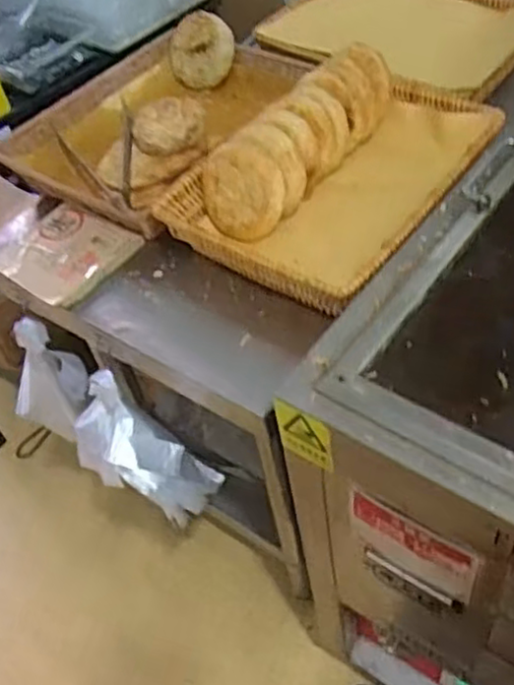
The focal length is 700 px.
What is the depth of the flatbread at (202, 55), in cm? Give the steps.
Edge pixels: (202, 9), (202, 90)
Real size ≈ 12.5 cm
Size in the image = 90 - 9 = 81 px
Distance from the camera = focal length · real size / size in the image = 700 · 12.5 / 81 = 108.0 cm
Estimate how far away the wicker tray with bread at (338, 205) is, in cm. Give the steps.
Edge pixels: (153, 213), (503, 112)
Real size ≈ 46.4 cm
Size in the image = √((503 - 153)² + (213 - 112)²) = 364 px
Distance from the camera = focal length · real size / size in the image = 700 · 46.4 / 364 = 89.2 cm
